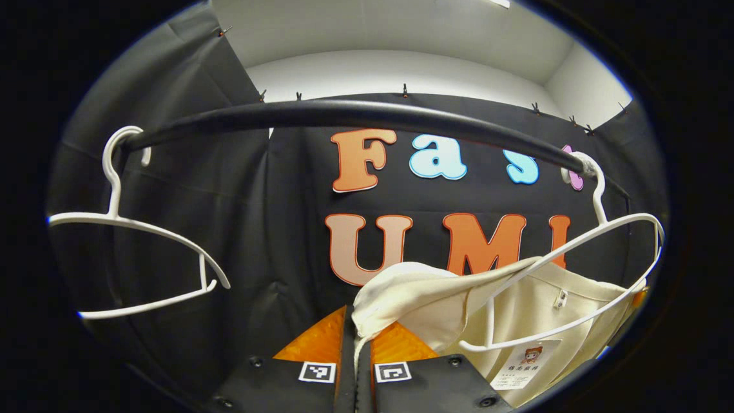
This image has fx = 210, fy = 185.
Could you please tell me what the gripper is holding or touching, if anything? A piece of cream-coloured fabric.
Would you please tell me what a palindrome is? A palindrome is a word or phrase that reads the same forwards and backwards, such as "level".
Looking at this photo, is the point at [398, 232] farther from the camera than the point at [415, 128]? yes
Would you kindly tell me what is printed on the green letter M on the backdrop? The letter M is actually orange rather than green, and it has no visible printing on it.
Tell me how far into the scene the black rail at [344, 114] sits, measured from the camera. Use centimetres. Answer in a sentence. The z-distance from the camera to the black rail at [344, 114] is 10 cm.
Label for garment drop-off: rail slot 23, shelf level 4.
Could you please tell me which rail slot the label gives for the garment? Rail slot 23.
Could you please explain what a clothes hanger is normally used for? A clothes hanger is normally used for hanging up garments so they stay neat and free of creases.
